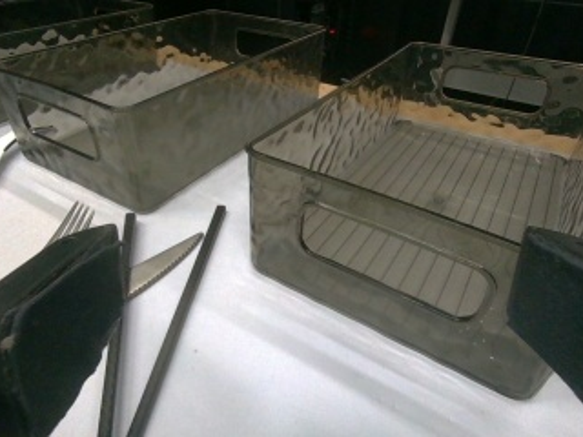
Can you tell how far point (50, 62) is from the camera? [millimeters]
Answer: 316 mm
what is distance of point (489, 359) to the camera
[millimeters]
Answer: 169 mm
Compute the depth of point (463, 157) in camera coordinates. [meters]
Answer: 0.342 m
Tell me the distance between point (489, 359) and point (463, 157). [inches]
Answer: 8.5 in
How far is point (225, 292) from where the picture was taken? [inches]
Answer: 8.5 in
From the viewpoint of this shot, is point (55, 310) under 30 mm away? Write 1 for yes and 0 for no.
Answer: 0
